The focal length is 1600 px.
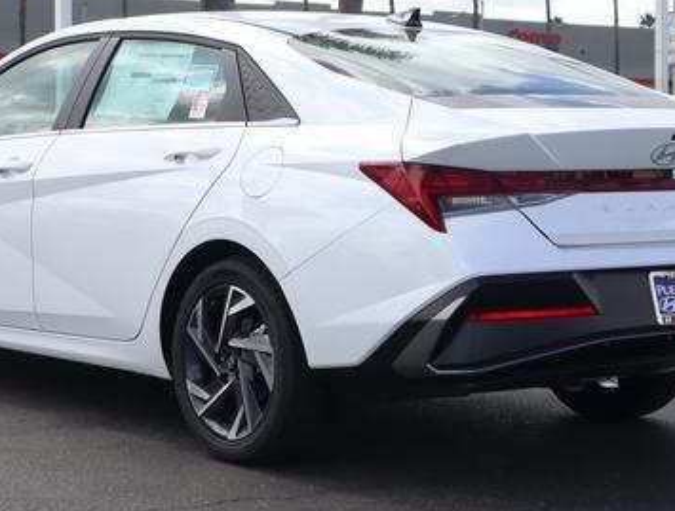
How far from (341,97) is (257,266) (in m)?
0.63

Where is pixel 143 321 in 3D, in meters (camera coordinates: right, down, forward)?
(-0.70, 0.24, 5.78)

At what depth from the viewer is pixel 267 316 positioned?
5.19 metres

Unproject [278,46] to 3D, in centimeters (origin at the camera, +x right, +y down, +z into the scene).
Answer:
(-21, -75, 570)

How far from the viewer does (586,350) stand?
482 cm

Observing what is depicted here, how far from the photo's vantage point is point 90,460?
5.62 meters

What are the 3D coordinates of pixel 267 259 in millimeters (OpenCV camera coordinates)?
(-228, 12, 5175)

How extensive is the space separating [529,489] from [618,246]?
2.90ft

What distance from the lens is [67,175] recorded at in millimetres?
6142

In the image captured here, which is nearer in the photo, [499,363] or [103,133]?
[499,363]

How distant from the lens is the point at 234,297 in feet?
17.7

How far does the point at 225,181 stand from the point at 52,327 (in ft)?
4.02

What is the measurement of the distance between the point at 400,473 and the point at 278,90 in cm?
138

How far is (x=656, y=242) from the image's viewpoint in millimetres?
5014

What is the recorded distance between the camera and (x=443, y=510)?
4973 mm

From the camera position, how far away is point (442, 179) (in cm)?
479

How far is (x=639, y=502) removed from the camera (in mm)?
5097

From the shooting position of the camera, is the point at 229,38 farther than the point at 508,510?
Yes

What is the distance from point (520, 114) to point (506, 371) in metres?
0.83

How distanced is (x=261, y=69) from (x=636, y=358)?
1677 mm
